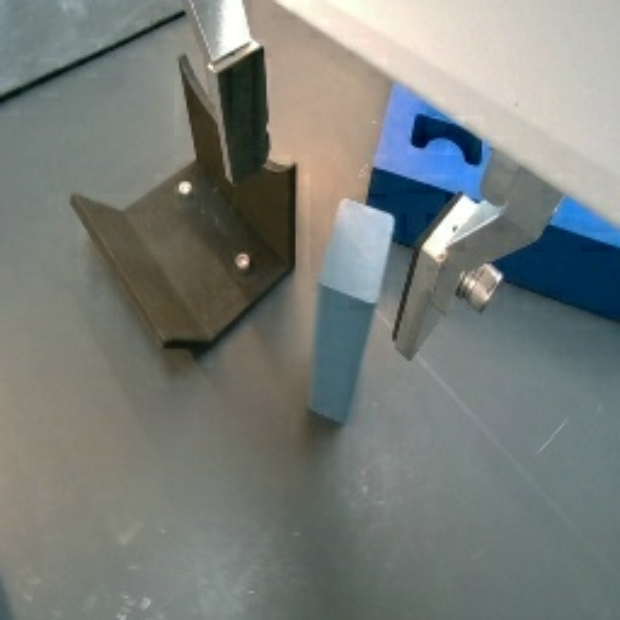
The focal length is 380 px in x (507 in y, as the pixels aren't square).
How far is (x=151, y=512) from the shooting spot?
21.0 centimetres

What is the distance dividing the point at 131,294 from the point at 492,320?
243 millimetres

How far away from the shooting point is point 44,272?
27.7cm

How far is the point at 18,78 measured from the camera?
362 millimetres

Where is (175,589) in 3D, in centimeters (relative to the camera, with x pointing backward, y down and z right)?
(-19.5, 10.9, -6.6)

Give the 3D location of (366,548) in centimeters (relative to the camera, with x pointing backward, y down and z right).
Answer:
(-20.5, 9.8, 3.5)

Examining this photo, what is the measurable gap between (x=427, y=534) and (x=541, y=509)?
2.71 inches

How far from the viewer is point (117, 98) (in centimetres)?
36.6

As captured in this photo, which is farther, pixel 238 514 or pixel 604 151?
pixel 238 514

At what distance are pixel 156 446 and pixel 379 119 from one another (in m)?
0.290

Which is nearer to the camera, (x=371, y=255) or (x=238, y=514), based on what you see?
(x=371, y=255)

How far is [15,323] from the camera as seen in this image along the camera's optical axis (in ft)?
0.846

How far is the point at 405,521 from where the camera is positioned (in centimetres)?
21.2

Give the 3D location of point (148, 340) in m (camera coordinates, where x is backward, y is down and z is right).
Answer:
(-0.256, 0.016, -0.104)

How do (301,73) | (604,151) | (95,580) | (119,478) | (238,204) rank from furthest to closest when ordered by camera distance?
1. (301,73)
2. (238,204)
3. (119,478)
4. (95,580)
5. (604,151)

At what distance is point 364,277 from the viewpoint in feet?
0.518

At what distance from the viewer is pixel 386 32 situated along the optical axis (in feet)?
0.230

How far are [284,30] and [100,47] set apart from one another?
0.197m

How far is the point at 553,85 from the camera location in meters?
0.055

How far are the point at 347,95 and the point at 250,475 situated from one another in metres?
0.291

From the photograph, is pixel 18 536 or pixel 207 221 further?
pixel 207 221

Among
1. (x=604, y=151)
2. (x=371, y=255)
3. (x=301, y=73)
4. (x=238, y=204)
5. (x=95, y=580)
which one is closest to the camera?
(x=604, y=151)

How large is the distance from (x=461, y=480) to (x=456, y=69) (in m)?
0.203
